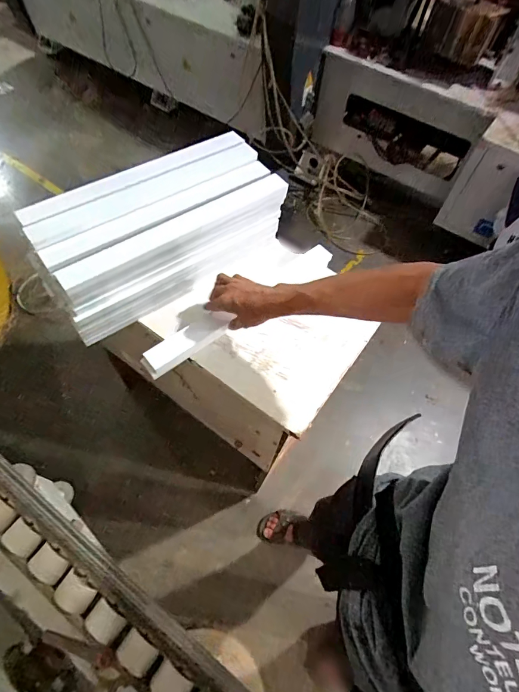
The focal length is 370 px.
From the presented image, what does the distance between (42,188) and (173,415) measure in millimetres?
1716

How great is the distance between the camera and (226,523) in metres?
1.228

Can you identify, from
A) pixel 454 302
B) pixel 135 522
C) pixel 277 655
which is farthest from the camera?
pixel 135 522

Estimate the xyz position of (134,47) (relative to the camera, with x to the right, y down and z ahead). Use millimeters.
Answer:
(-658, -1571, 1944)

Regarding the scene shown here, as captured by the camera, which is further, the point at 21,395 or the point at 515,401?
the point at 21,395

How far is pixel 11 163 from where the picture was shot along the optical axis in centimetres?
212.1

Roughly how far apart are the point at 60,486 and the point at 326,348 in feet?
1.884

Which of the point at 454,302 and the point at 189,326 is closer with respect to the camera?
the point at 454,302

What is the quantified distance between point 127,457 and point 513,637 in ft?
4.103

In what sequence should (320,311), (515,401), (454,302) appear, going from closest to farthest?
1. (515,401)
2. (454,302)
3. (320,311)

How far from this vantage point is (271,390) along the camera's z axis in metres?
0.648

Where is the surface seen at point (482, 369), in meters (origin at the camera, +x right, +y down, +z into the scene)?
(0.162, 0.017, 0.269)

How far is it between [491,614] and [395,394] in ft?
4.741

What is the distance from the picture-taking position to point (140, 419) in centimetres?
131.0

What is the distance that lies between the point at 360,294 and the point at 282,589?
1034 millimetres

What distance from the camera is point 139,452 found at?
1282 millimetres

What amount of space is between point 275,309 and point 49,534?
39.7 cm

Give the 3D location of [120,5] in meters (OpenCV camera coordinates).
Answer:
(-0.668, -1.643, 1.780)

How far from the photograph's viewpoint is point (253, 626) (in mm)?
1069

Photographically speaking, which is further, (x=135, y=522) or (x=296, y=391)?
(x=135, y=522)

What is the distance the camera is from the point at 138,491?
124.1 cm

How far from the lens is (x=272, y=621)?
3.533 feet

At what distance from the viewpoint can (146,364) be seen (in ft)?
2.071
